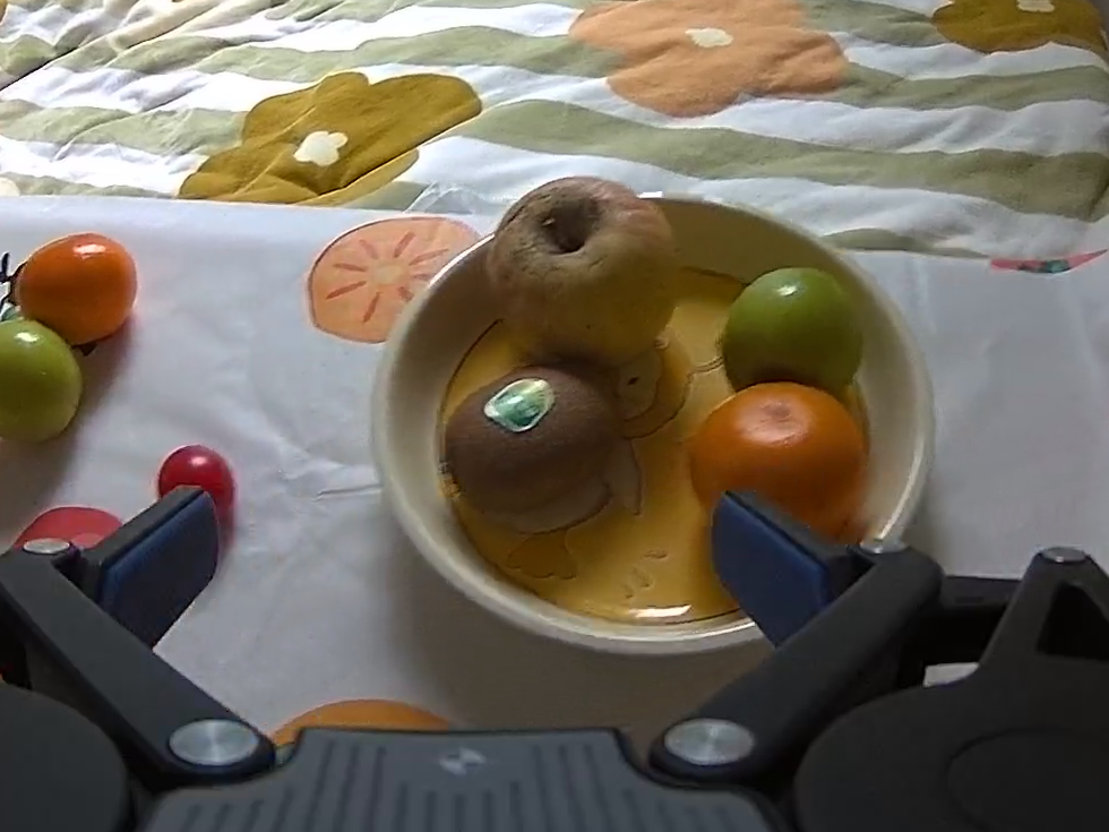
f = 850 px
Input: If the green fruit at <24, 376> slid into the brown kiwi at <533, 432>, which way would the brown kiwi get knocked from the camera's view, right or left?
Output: right
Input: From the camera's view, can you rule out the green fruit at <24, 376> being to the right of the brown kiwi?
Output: yes
